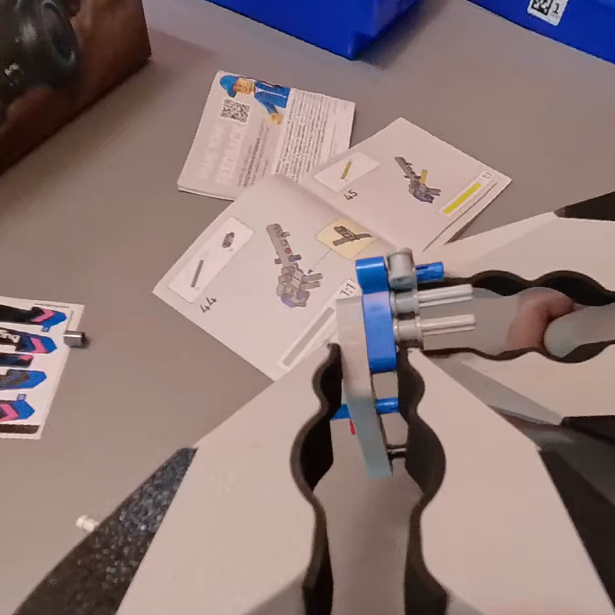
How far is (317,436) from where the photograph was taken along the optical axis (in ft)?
0.33

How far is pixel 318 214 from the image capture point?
31.3 centimetres

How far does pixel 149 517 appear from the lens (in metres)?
0.08

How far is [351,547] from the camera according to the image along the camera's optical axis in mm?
205

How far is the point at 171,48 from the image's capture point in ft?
1.52

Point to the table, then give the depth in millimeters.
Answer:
[34,487], 219 millimeters

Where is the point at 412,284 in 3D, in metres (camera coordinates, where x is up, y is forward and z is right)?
(0.005, 0.142, 0.031)

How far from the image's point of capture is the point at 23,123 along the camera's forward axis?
1.153 feet

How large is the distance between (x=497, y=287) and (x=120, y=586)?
14.4 centimetres

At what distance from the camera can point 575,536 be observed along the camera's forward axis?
68 millimetres

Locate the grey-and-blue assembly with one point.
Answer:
(379,326)

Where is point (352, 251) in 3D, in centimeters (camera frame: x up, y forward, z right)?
(2.8, 29.6, 2.9)

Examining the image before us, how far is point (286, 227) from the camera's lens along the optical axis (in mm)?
305
